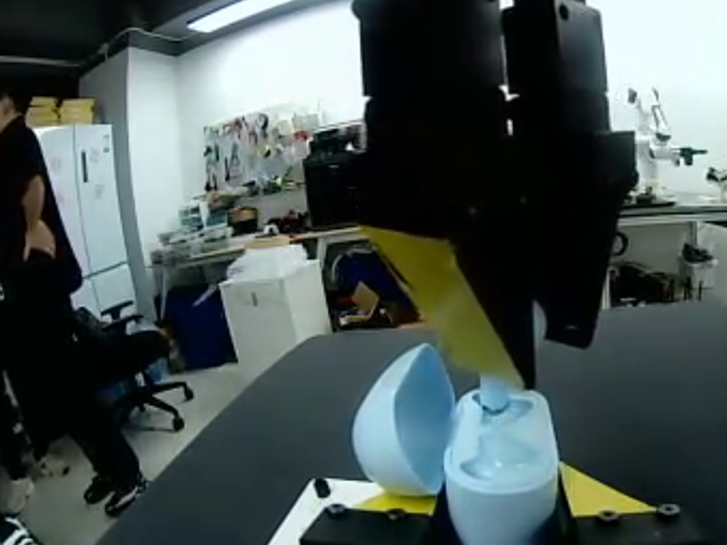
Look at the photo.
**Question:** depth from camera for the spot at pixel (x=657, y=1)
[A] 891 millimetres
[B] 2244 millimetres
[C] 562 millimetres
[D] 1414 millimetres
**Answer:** B

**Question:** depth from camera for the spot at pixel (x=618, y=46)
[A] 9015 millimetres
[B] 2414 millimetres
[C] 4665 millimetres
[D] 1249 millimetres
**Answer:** B

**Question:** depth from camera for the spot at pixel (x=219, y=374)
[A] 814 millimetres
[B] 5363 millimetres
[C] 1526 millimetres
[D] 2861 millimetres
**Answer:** D

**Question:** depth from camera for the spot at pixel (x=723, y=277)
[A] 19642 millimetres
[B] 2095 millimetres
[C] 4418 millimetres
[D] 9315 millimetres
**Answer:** B

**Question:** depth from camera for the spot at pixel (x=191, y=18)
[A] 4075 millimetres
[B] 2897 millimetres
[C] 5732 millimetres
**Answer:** B

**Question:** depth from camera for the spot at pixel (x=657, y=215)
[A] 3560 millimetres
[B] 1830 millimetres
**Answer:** B

